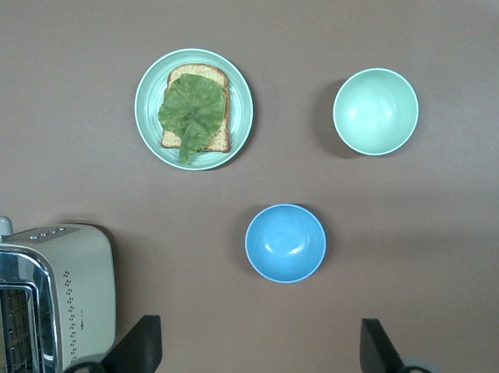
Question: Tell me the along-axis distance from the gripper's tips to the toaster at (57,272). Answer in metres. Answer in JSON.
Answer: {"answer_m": 0.298}

